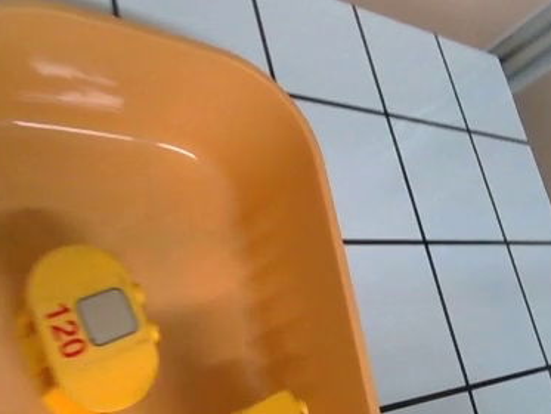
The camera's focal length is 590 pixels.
<question>I'd like the distance from the camera to the surface at <384, 234>.</question>
<answer>378 mm.</answer>
<question>Is the surface at <377, 2> less than 240 mm out from the lens?</question>
<answer>No.</answer>
<question>distance from camera to the surface at <469, 172>?</question>
<answer>467 mm.</answer>
<question>Which is more close to camera, the surface at <247, 386> or the surface at <504, 303>?</question>
<answer>The surface at <247, 386>.</answer>
